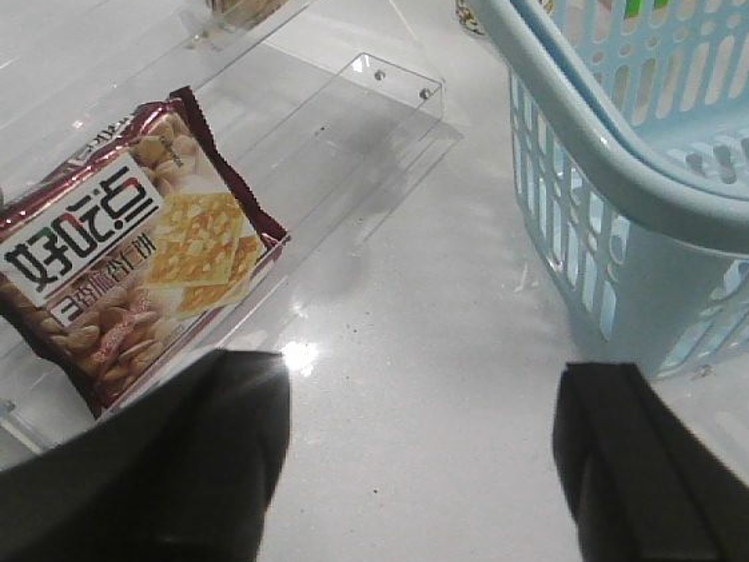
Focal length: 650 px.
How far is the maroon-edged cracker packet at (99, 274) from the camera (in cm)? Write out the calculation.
Real span ≈ 13.9 cm
Edge pixels: (19, 331), (240, 176)
Apparent span = √((240 − 19)² + (331 − 176)²) = 270 px
Distance = focal length × real span / apparent span = 650 × 13.9 / 270 = 33.5 cm
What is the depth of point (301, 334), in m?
0.40
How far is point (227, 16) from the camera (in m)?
0.40
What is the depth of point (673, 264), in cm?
26.3
